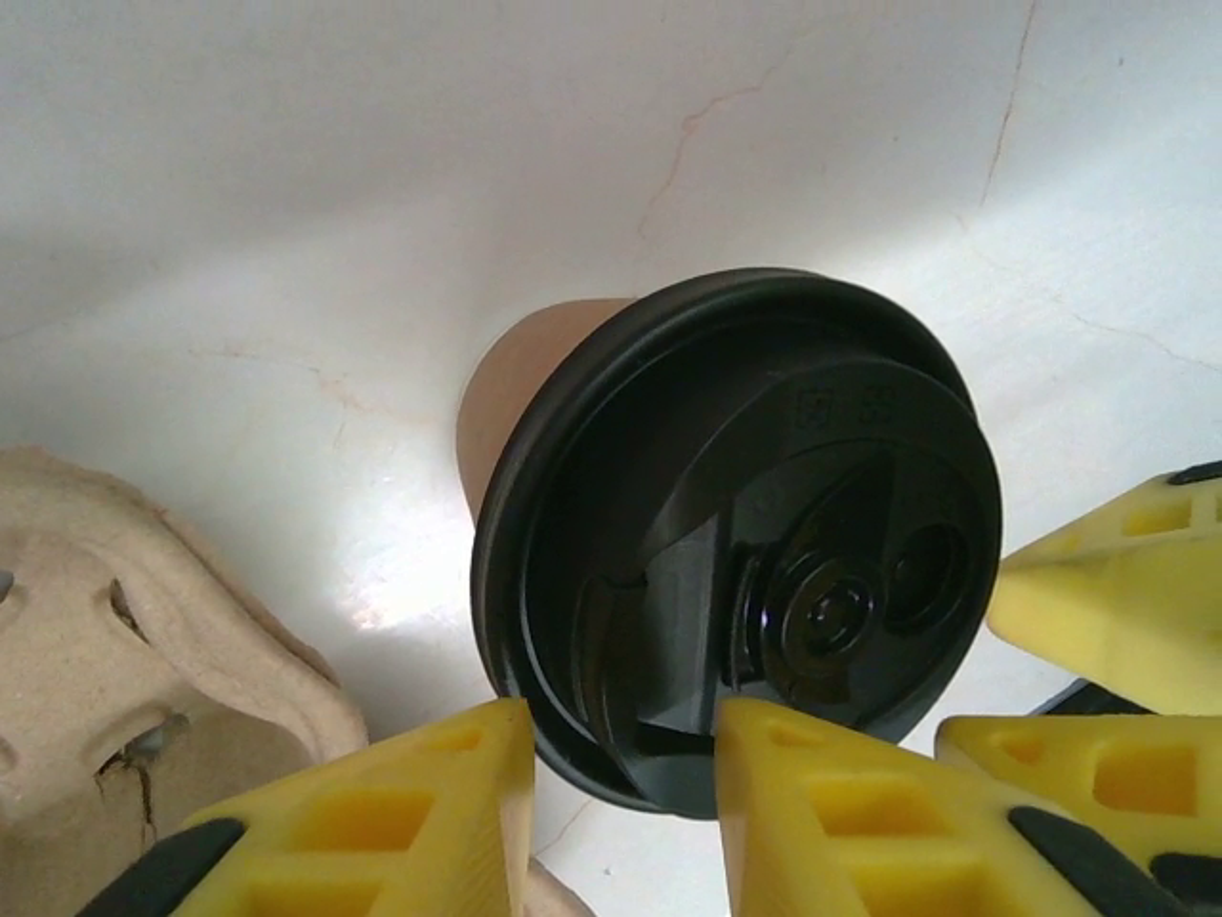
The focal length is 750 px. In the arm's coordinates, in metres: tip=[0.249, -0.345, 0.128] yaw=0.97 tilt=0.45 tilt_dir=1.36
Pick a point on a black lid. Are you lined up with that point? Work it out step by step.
Black lid: at (745, 501)
Going straight down, the gripper lands at: (622, 733)
Offset right in the image ≈ 0.017 m
Offset up in the image ≈ 0.028 m
Image right, in the arm's axes = (cos(yaw), sin(yaw)) = (cos(0.97), sin(0.97)) = (0.565, 0.825)
Image up, in the arm's axes = (-sin(yaw), cos(yaw)) = (-0.825, 0.565)
Move = offset right × image right + offset up × image up = 0.017 × (0.565, 0.825) + 0.028 × (-0.825, 0.565) = (-0.013, 0.030) m
Target = tip + move = (0.249, -0.345) + (-0.013, 0.030) = (0.236, -0.315) m
Length of the move = √((-0.013)² + 0.030²) = 0.033 m
Lined up (within 0.02 m)? 0.033 ≥ 0.02, so no
